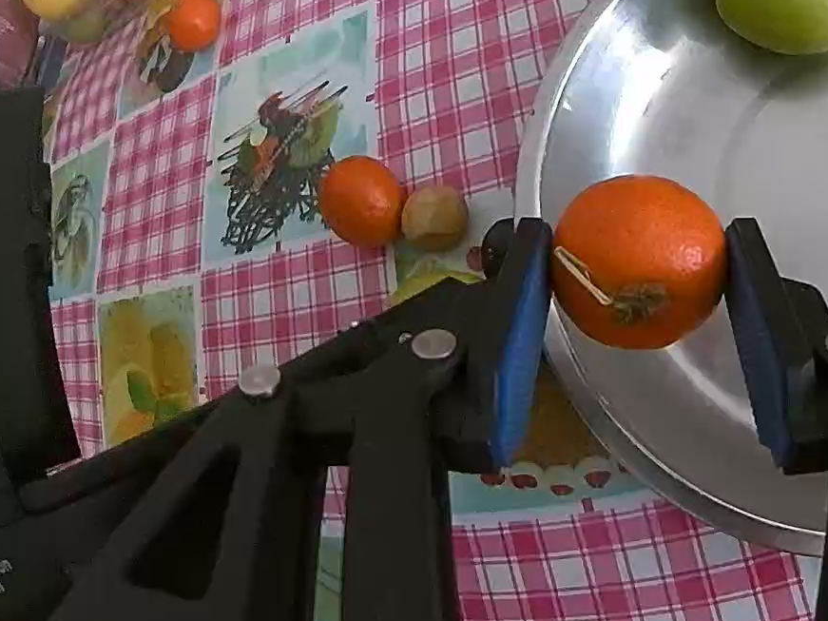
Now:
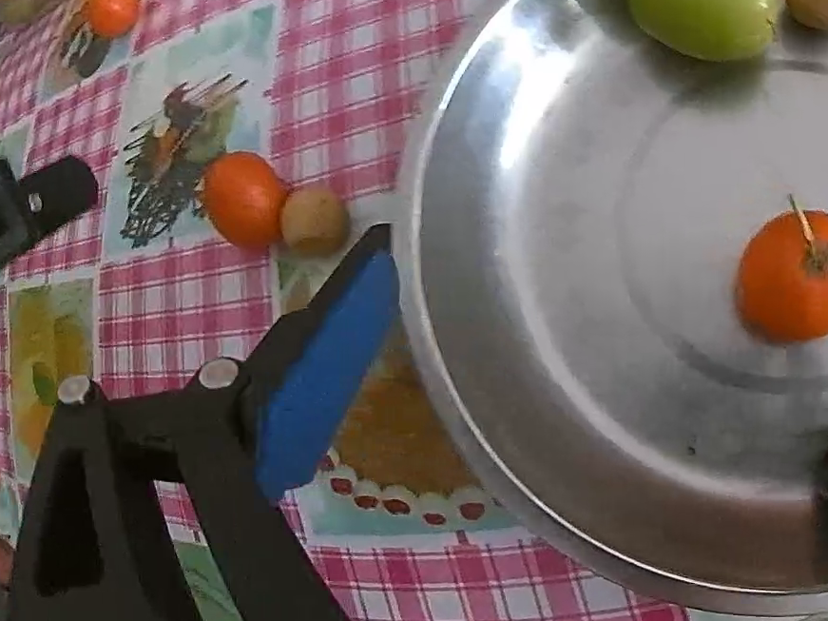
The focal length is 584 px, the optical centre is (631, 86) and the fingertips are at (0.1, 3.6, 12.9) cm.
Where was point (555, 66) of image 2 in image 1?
[652, 64]
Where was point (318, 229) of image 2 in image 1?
[441, 224]
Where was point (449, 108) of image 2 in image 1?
[559, 107]
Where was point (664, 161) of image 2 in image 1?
[758, 148]
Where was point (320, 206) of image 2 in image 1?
[441, 202]
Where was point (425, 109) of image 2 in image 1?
[539, 110]
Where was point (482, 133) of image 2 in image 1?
[591, 129]
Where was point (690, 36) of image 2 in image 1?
[774, 33]
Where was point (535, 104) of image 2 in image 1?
[637, 100]
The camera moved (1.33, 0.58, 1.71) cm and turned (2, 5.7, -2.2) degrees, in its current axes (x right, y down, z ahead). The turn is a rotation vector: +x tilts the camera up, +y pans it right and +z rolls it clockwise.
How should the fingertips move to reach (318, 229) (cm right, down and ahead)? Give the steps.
Match in image 1: (441, 224)
Lens distortion: too large to triangulate
Depth ≈ 16.8 cm
Right of the camera ≈ -10.3 cm
Down from the camera ≈ 4.7 cm
Offset = (right, down, depth) - fingertips = (-10.3, 4.7, 16.8) - (0.1, 3.6, 12.9) = (-10.4, 1.1, 3.9) cm
Is that point where the fingertips would close? no
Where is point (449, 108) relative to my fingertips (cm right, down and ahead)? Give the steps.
Match in image 1: (559, 107)
Lens distortion: too large to triangulate
Depth ≈ 17.0 cm
Right of the camera ≈ -5.5 cm
Down from the camera ≈ 0.7 cm
Offset = (right, down, depth) - fingertips = (-5.5, 0.7, 17.0) - (0.1, 3.6, 12.9) = (-5.6, -2.9, 4.1) cm
Is that point where the fingertips would close? no
